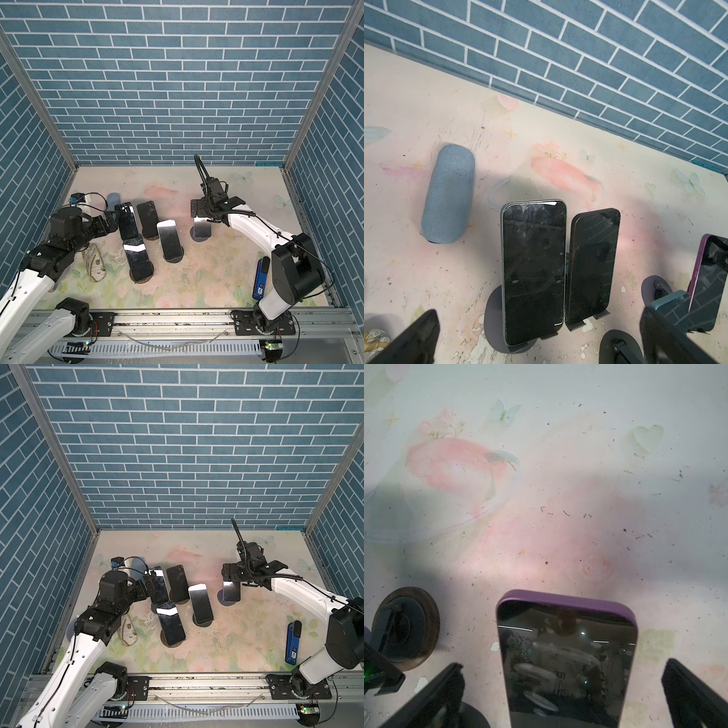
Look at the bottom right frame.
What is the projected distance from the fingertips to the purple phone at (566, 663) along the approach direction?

6mm.

